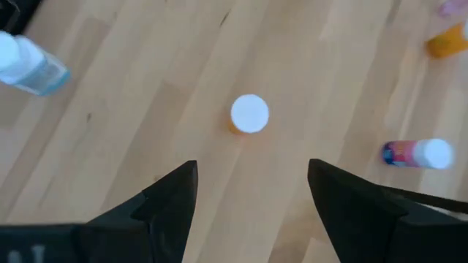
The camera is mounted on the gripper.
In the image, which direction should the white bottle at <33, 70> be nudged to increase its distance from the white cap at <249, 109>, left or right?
Left.
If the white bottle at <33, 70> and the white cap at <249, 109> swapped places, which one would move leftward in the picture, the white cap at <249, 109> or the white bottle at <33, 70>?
The white cap.
